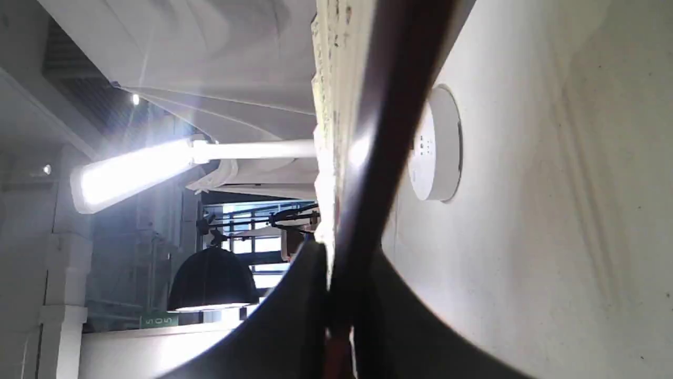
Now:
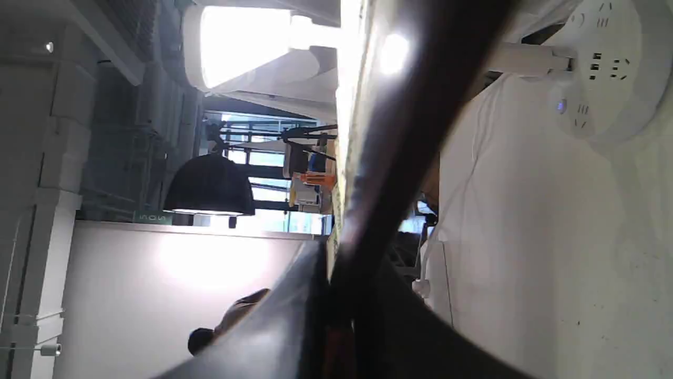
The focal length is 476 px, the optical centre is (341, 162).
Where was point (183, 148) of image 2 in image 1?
[186, 245]
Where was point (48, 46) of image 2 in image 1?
[46, 169]
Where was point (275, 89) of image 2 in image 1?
[259, 177]
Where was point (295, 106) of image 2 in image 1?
[282, 190]
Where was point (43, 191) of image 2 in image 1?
[49, 308]
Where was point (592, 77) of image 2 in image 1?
[421, 153]
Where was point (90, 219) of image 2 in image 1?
[98, 331]
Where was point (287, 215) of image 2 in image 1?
hidden
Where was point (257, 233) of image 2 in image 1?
hidden
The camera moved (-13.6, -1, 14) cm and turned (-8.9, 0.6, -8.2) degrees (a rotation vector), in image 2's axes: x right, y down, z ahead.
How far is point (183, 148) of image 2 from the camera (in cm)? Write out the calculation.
Same point in image 1: (186, 245)
Lens distortion: small
Corrected for the turn = (186, 245) rotated by (8.9, -0.6, 8.2) degrees = (177, 148)
Shift in x = 177 - 183 = -6 px, too small to triangulate
Depth by eye: about 619.1 cm
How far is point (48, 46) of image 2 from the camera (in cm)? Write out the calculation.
Same point in image 1: (46, 169)
Lens distortion: small
Corrected for the turn = (46, 169) rotated by (8.9, -0.6, 8.2) degrees = (41, 51)
Shift in x = 41 - 48 = -7 px, too small to triangulate
Depth by eye: about 400.3 cm
